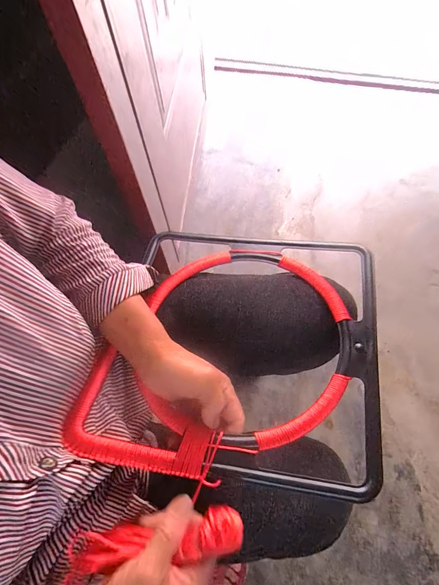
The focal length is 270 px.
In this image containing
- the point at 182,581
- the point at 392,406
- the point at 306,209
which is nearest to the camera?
the point at 182,581

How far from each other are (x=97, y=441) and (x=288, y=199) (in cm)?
111.5

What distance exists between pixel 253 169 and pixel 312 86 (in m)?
0.987

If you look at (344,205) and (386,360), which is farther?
(344,205)

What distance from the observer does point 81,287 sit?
0.316 metres

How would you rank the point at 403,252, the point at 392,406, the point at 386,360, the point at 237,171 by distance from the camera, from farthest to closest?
the point at 237,171, the point at 403,252, the point at 386,360, the point at 392,406

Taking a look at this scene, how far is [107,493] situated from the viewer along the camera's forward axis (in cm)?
26.9

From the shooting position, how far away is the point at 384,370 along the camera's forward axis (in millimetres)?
721

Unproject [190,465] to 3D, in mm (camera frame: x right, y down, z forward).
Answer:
(-30, 178, 253)

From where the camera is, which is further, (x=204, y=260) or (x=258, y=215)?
(x=258, y=215)

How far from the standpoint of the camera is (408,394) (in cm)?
68.6

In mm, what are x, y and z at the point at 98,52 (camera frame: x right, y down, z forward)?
(-157, -304, 436)

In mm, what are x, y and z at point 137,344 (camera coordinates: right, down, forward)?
(-87, 60, 294)

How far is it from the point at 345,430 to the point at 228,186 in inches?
40.52

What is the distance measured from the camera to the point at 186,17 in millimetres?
757

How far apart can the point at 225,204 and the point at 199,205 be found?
107mm

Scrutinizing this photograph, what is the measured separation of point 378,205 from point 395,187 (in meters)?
0.209

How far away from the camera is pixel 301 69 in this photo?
5.938ft

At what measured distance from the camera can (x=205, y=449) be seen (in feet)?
0.865

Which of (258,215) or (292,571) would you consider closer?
(292,571)

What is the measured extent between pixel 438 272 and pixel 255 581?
3.405 ft

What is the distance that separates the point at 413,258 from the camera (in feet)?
3.102

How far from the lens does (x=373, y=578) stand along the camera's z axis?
47.8cm
